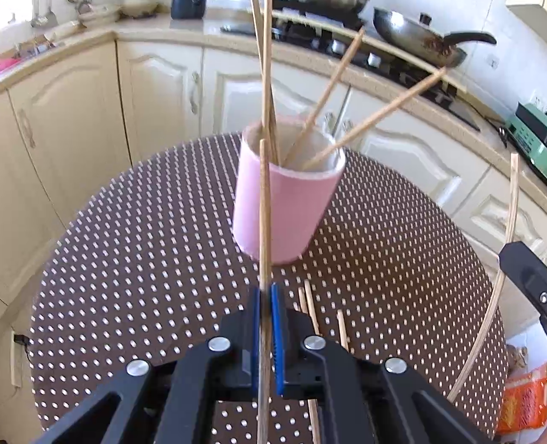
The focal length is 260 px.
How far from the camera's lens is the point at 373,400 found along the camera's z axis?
6.2 centimetres

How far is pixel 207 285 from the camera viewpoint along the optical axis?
21.9 centimetres

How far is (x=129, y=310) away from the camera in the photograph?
0.613 ft

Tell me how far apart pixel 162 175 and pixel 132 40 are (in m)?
0.701

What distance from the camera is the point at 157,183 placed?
28.3 centimetres

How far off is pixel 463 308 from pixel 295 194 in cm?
26.5

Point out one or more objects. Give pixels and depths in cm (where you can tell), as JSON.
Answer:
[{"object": "polka-dot round table", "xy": [132, 281], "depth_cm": 20.4}, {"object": "pink cup", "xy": [284, 206], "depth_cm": 18.9}, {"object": "orange bag", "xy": [528, 402]}]

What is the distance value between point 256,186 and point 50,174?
88.6cm

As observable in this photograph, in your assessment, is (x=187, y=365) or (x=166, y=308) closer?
(x=187, y=365)

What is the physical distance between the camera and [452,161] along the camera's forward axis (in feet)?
1.700

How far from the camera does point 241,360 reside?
0.241 ft

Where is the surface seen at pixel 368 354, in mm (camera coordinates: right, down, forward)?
(86, 118, 202)

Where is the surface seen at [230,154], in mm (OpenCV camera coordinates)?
(-57, -92, 343)

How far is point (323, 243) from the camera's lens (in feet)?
0.901

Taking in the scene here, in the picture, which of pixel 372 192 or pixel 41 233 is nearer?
pixel 372 192

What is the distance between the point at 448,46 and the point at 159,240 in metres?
0.753

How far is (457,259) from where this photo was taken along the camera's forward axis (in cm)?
30.2
